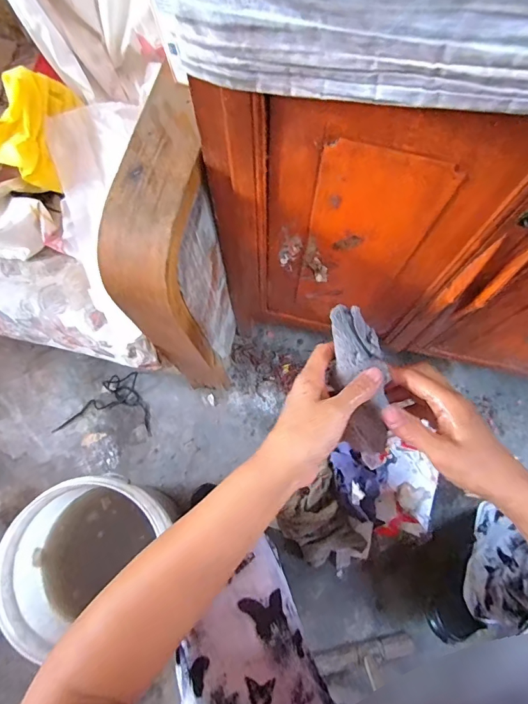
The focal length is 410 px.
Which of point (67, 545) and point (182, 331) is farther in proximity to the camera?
point (67, 545)

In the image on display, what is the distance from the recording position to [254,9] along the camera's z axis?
26.5 cm

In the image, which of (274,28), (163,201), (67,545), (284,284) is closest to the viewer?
(274,28)

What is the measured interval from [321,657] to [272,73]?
34.69 inches

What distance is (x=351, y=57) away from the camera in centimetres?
26.9

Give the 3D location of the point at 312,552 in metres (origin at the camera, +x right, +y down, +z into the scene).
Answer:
(0.094, 0.388, 0.800)

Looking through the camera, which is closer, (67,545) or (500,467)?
(500,467)

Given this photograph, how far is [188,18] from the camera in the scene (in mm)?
287

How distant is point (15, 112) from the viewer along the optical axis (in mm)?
595

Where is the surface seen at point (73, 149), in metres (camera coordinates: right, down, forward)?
(-0.297, -0.316, 0.647)

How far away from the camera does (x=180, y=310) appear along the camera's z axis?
1.577 ft

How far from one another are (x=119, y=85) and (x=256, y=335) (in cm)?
53.3

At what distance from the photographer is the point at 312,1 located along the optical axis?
247 millimetres

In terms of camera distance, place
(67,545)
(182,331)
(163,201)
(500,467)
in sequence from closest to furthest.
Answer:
1. (500,467)
2. (163,201)
3. (182,331)
4. (67,545)

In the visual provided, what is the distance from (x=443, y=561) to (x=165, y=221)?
794mm

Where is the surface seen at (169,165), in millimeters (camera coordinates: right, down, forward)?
(-97, -190, 424)

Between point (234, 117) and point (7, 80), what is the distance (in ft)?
1.553

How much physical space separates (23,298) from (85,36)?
1.467ft

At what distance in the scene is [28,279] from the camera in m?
0.653

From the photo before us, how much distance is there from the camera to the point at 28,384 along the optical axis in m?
0.918

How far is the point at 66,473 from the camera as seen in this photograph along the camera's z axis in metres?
0.869

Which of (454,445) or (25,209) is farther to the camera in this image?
(25,209)

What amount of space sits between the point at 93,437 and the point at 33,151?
0.554m
